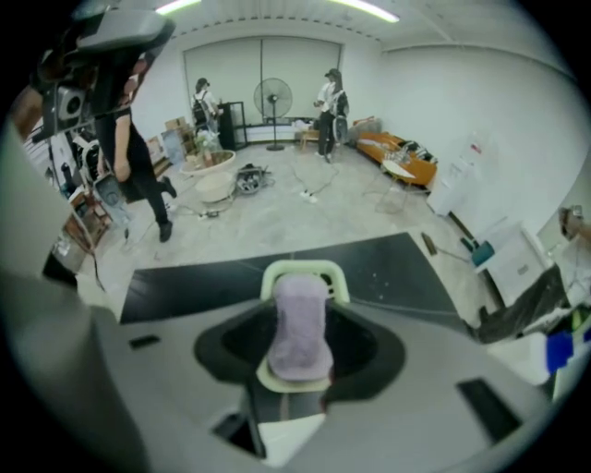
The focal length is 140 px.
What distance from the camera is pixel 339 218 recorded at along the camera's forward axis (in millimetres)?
1412

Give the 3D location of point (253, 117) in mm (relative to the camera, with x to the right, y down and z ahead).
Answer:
(-1152, -2892, 2833)

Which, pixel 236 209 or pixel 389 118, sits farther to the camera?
pixel 389 118

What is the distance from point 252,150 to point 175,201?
215.3cm

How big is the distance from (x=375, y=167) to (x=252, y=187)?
8.111 ft

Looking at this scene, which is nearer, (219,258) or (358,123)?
(219,258)

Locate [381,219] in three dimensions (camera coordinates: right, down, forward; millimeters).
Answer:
(943, -139, 1433)

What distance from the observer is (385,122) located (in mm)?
2540

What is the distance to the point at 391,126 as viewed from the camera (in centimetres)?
243.2

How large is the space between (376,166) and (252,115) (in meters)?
3.216

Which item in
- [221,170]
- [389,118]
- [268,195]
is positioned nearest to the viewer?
[221,170]

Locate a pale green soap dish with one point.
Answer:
(319, 272)

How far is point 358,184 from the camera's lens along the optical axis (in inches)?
76.75

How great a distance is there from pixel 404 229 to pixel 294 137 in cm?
345.3

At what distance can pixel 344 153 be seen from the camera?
2965 mm

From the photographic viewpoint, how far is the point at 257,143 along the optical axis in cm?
327.4

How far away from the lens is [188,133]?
227.0cm

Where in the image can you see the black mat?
[388,268]

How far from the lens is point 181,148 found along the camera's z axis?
2297mm
